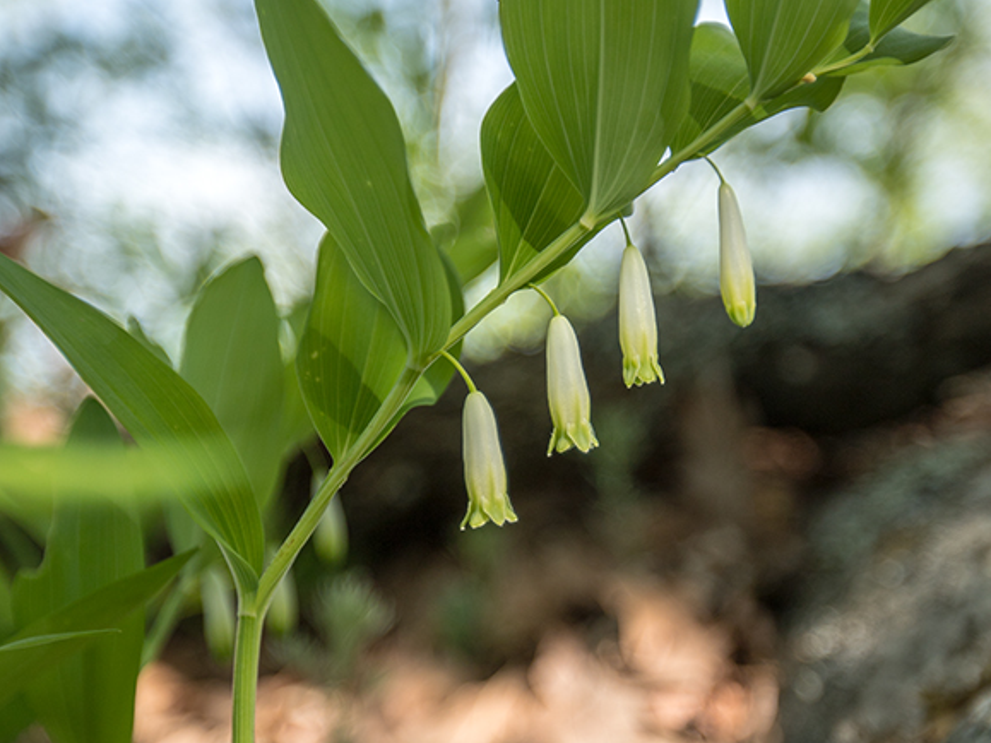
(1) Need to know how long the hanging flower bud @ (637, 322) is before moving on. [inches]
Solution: ~0.9in
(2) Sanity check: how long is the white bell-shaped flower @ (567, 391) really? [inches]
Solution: ~0.9in
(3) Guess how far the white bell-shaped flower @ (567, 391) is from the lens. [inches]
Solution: ~7.4in
